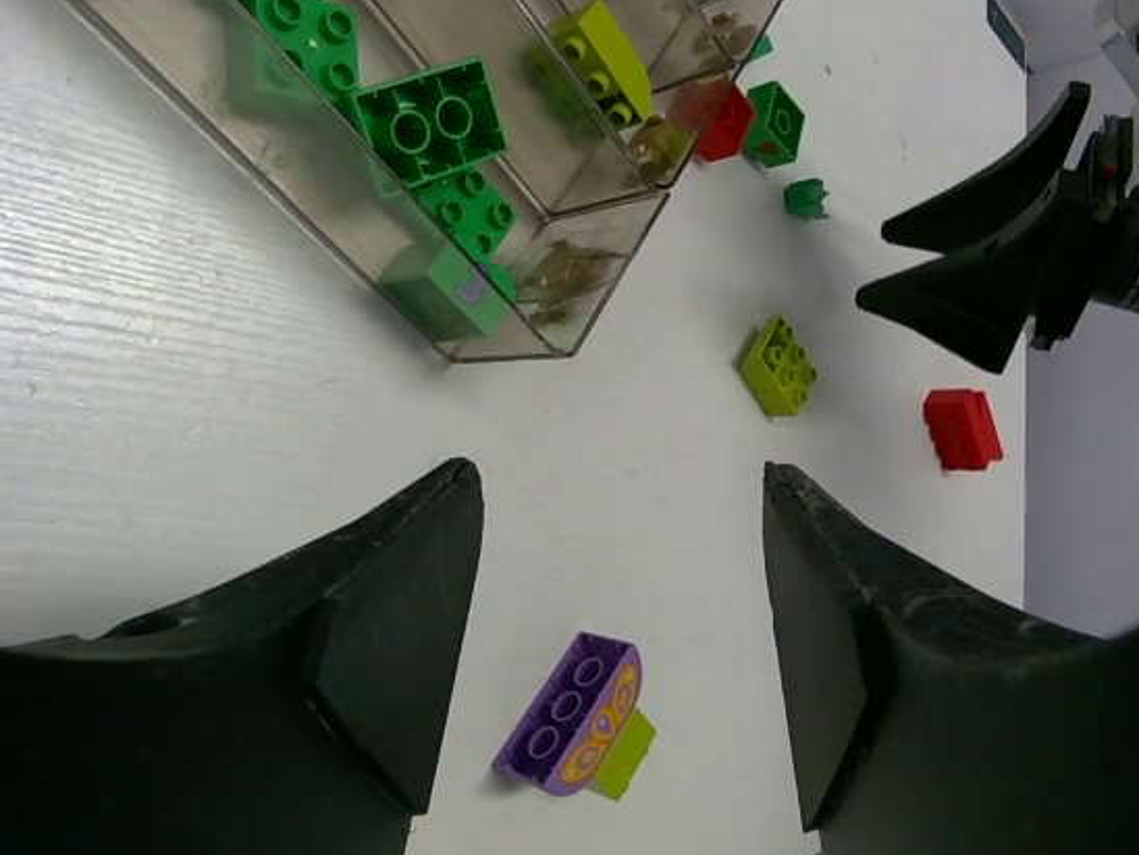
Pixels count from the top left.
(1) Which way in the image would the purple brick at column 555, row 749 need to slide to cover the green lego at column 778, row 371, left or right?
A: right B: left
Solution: A
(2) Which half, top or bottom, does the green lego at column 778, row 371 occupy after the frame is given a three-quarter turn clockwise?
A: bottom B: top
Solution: B
